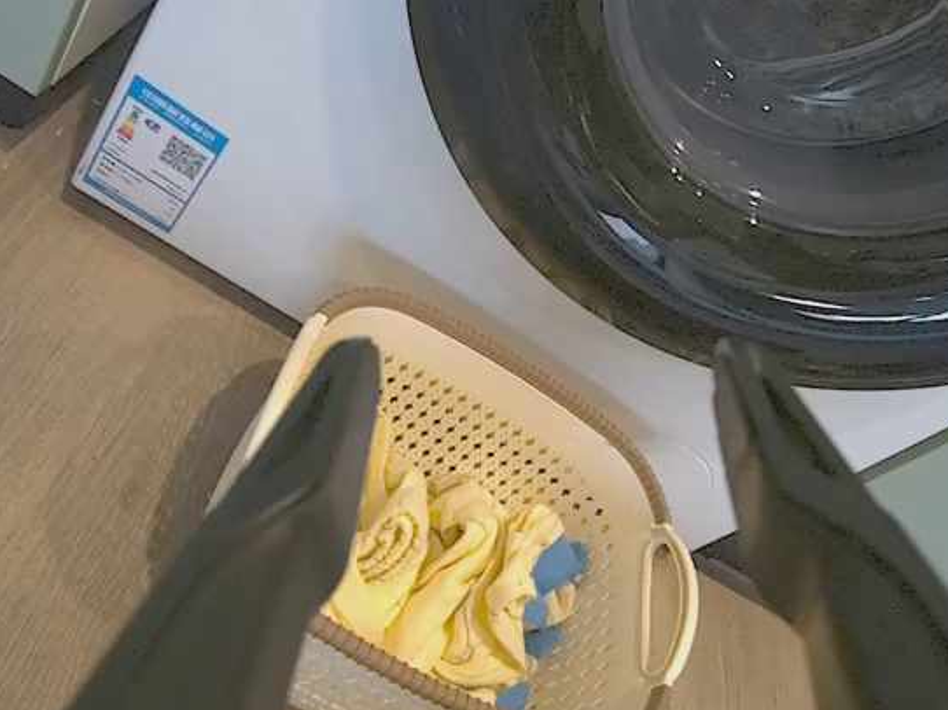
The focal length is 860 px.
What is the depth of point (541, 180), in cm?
49.3
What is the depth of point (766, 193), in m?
0.513
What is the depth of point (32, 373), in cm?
54.3
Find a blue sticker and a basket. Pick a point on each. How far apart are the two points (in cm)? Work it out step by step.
Blue sticker: pixel (160, 147), depth ≈ 56.8 cm
Basket: pixel (478, 410), depth ≈ 62.2 cm
Gap across the image ≈ 27.7 cm
Depth gap = 62.2 - 56.8 = 5.4 cm
Straight-line distance = sqrt(gap across the image^2 + depth gap^2) = sqrt(27.7^2 + 5.4^2) = 28.2 cm
